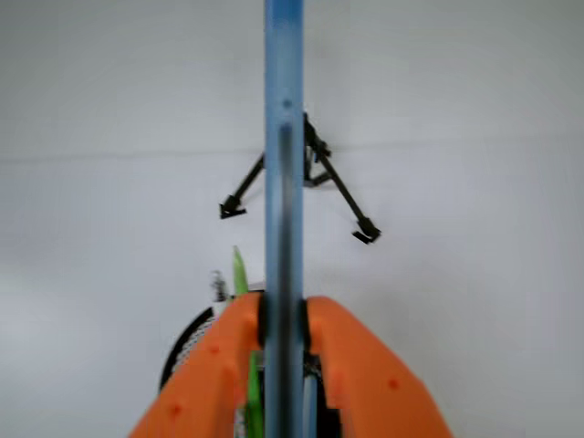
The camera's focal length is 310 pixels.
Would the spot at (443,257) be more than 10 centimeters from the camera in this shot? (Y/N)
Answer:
Y
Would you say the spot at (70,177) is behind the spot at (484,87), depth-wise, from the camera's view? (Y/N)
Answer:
Y
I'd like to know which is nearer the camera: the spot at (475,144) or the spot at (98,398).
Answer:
The spot at (98,398)
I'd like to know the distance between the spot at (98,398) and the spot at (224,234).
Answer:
18.1 centimeters
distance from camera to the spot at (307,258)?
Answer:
32.1 centimeters
